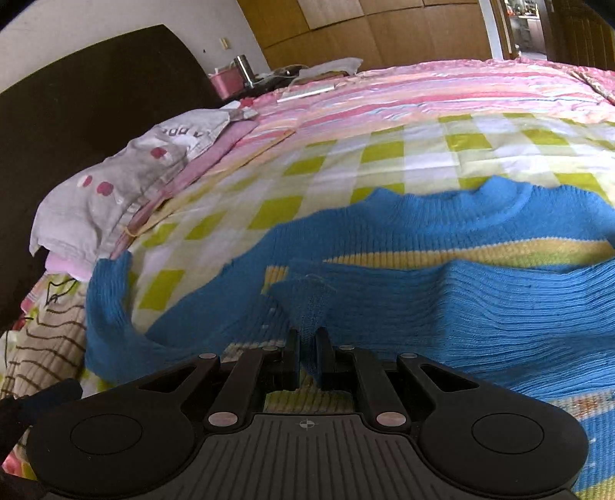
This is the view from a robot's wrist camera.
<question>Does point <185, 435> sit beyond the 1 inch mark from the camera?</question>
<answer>Yes.</answer>
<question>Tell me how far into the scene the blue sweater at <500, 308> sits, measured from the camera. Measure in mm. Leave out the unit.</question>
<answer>141</answer>
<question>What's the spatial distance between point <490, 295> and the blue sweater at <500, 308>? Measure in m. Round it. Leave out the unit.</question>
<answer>0.01</answer>
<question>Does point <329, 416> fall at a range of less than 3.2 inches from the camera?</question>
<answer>Yes.</answer>
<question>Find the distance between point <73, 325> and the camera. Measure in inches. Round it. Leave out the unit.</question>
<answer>11</answer>
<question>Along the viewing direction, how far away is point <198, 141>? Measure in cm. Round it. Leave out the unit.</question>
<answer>63</answer>
